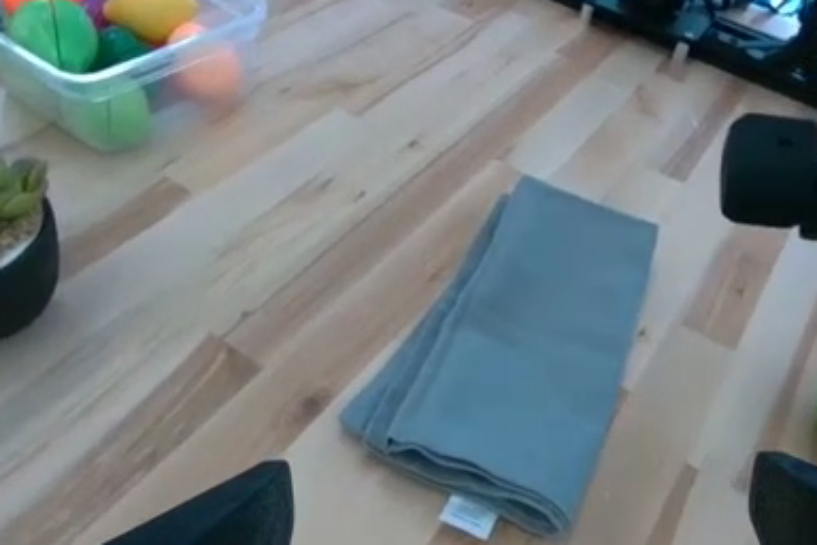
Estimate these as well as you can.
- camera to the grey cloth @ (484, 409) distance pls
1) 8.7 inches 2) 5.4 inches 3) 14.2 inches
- 3)
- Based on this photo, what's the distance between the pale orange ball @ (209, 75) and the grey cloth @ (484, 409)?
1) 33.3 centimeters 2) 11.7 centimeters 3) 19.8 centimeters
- 1)
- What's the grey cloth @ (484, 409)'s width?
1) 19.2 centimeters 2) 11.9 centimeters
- 2)
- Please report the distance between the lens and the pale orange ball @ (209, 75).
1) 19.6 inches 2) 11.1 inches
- 1)
